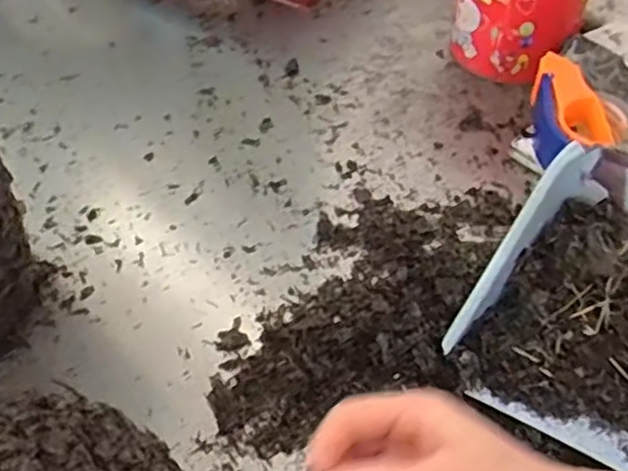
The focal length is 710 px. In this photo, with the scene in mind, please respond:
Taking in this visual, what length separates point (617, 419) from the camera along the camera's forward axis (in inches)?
24.17

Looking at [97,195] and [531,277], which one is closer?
[531,277]

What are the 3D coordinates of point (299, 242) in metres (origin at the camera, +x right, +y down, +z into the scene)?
(-0.016, 0.008, 0.804)

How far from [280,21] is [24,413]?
0.890m

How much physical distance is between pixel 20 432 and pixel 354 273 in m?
0.496

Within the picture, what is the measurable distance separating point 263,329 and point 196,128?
329mm

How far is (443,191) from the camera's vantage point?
0.850 metres

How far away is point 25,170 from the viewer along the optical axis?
883mm

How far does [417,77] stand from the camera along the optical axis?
1005mm

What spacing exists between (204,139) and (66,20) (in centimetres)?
37.5

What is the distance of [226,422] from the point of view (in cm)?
65.3

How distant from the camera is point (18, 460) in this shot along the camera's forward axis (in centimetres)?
29.2

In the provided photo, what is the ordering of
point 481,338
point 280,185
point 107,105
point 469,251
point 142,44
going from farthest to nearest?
point 142,44 → point 107,105 → point 280,185 → point 469,251 → point 481,338

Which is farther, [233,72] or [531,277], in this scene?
[233,72]

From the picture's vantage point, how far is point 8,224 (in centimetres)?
68.9

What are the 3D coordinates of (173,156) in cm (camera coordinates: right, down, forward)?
(-17.2, -9.6, 89.9)

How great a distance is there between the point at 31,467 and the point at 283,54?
0.826 m

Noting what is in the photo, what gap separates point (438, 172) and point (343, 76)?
0.219 metres

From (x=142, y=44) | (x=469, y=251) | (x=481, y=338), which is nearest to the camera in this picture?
(x=481, y=338)

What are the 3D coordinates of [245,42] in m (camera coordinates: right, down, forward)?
(-0.097, -0.279, 1.066)

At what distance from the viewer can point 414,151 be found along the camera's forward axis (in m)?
0.902

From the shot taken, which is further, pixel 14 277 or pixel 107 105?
pixel 107 105

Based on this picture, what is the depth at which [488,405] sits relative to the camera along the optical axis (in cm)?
63.6
